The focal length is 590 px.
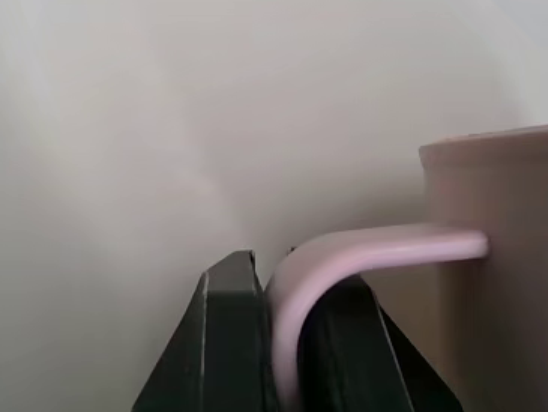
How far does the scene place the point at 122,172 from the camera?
0.13m

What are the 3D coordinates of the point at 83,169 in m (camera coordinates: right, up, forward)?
(-0.040, 0.008, 0.123)

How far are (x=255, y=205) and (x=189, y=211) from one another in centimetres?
1.5

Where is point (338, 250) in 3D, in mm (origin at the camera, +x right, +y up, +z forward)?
(8, -5, 73)

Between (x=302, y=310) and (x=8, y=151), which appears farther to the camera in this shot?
(x=8, y=151)

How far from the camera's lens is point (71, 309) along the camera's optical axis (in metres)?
0.11

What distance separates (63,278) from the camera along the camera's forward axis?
11.5 centimetres

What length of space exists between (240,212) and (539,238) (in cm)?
7.3

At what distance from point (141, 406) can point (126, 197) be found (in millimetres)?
71

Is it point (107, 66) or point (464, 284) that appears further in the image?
point (107, 66)

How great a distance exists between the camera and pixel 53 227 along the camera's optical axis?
0.385ft

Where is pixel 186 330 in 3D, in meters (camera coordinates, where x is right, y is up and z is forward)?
(-0.010, -0.015, 0.069)

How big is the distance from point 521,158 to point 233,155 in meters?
0.08

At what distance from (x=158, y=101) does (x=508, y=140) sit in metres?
0.08

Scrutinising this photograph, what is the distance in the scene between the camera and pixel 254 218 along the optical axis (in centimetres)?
13.3

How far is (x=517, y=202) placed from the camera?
7.2 cm

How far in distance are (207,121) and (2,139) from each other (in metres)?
0.04

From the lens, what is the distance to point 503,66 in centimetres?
16.8

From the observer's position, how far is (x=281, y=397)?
6.8 centimetres

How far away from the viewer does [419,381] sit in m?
0.06

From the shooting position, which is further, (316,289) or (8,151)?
(8,151)
